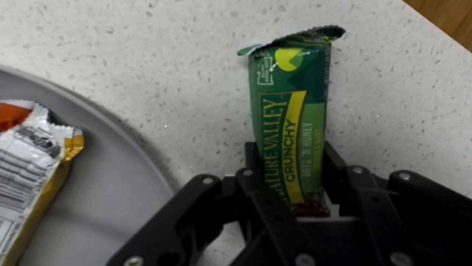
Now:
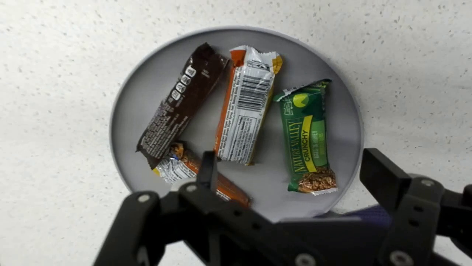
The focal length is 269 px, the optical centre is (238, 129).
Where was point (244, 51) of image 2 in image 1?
[25, 109]
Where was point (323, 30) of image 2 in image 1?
[166, 119]
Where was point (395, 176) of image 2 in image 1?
on the gripper
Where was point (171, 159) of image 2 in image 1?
out of view
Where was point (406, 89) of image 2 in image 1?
hidden
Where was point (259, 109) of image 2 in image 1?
[21, 206]
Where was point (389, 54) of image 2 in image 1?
hidden
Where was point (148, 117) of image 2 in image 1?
out of view
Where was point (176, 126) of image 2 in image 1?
out of view
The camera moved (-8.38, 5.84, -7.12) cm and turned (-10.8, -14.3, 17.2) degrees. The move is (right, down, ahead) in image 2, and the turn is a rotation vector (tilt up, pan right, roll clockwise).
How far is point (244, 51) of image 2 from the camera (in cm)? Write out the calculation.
In image 1: (25, 109)
Lens distortion: small
Corrected for the turn = (25, 109) rotated by (10.8, 14.3, -17.2) degrees = (112, 111)
Shift in x = 112 − 244 = -132 px
Pixels from centre = 112 − 238 = -126 px
Depth = (focal length × move right − pixels from centre × move ahead) / shift = (269 × (-8.38) − (-126) × (-7.12)) / (-132) = (-2254.22 − 897.12) / (-132) = -3151.34 / (-132) = 23.9 cm
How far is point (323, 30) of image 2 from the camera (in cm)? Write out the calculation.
In image 1: (166, 119)
Lens distortion: small
Corrected for the turn = (166, 119) rotated by (10.8, 14.3, -17.2) degrees = (226, 81)
Shift in x = 226 − 323 = -97 px
Pixels from centre = 226 − 238 = -12 px
Depth = (focal length × move right − pixels from centre × move ahead) / shift = (269 × (-8.38) − (-12) × (-7.12)) / (-97) = (-2254.22 − 85.44) / (-97) = -2339.66 / (-97) = 24.1 cm
